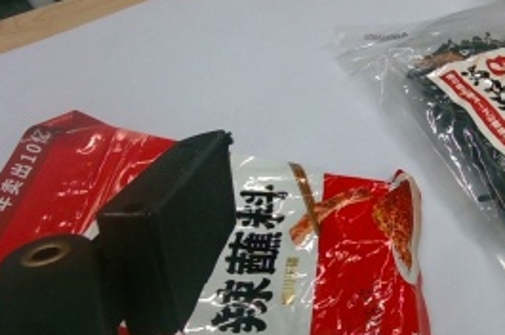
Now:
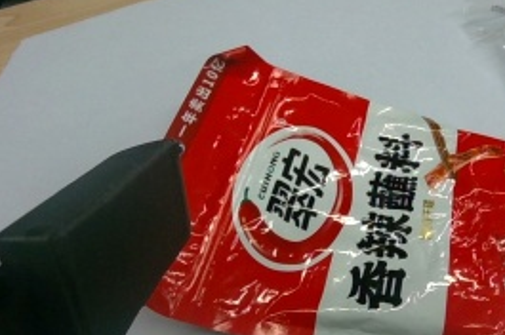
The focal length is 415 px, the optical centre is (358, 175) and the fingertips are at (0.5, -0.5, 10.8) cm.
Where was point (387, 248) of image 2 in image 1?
[245, 320]
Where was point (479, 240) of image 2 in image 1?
[343, 299]
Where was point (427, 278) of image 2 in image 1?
out of view
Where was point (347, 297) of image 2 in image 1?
out of view
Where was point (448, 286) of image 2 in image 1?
out of view
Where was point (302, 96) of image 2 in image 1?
[150, 157]
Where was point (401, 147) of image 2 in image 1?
[264, 201]
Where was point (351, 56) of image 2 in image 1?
[216, 102]
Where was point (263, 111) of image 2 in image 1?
[103, 181]
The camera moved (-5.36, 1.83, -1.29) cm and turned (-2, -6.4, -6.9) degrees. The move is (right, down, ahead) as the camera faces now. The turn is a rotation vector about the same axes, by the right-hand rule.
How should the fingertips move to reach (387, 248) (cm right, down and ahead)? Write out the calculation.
In image 1: (245, 320)
Lens distortion: small
Without the rotation = (245, 320) rotated by (2, 6.4, 6.9) degrees = (279, 289)
Shift in x = 279 − 387 = -108 px
Pixels from centre = 279 − 358 = -79 px
Depth = (focal length × move right − pixels from centre × move ahead) / shift = (415 × (-5.36) − (-79) × (-1.29)) / (-108) = (-2224.4 − 101.91) / (-108) = -2326.31 / (-108) = 21.5 cm
Right of the camera = (x − centre x) × depth / focal length = (387 − 358) × 21.5 / 415 = 1.5 cm
Down from the camera = (y − centre y) × depth / focal length = (248 − 175) × 21.5 / 415 = 3.8 cm
From the fingertips = (right, down, depth) − fingertips = (1.5, 3.8, 21.5) − (0.5, -0.5, 10.8) = (1.0, 4.3, 10.7) cm
Between the fingers? no
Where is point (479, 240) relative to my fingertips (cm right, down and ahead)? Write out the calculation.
In image 1: (343, 299)
Lens distortion: small
Without the rotation = (343, 299) rotated by (2, 6.4, 6.9) degrees = (375, 284)
Shift in x = 375 − 479 = -104 px
Pixels from centre = 375 − 358 = 17 px
Depth = (focal length × move right − pixels from centre × move ahead) / shift = (415 × (-5.36) − 17 × (-1.29)) / (-104) = (-2224.4 − (-21.93)) / (-104) = -2202.47 / (-104) = 21.2 cm
Right of the camera = (x − centre x) × depth / focal length = (479 − 358) × 21.2 / 415 = 6.2 cm
Down from the camera = (y − centre y) × depth / focal length = (240 − 175) × 21.2 / 415 = 3.3 cm
From the fingertips = (right, down, depth) − fingertips = (6.2, 3.3, 21.2) − (0.5, -0.5, 10.8) = (5.7, 3.8, 10.4) cm
Between the fingers? no
